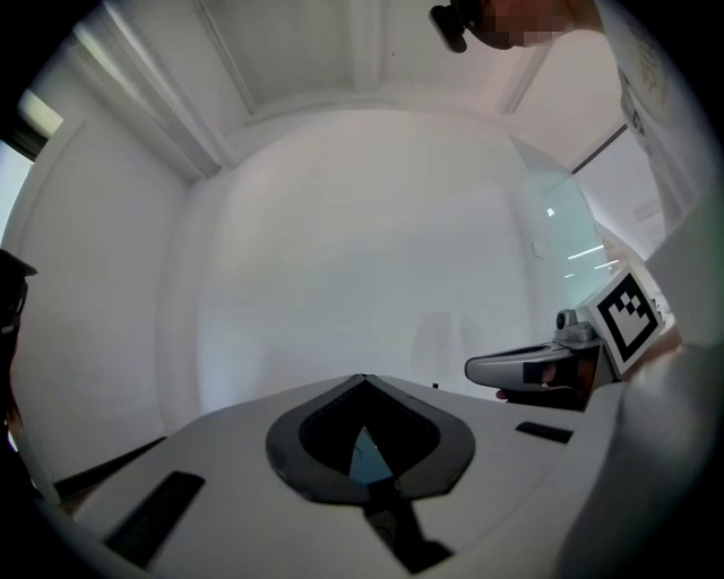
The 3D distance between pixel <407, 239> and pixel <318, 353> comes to 59.8 centimetres.
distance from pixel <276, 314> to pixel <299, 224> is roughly 41.5 centimetres
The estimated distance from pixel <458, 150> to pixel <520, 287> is 88.3 centimetres.
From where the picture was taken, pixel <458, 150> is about 79.8 centimetres away.
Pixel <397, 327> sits 64.2 centimetres from the camera.
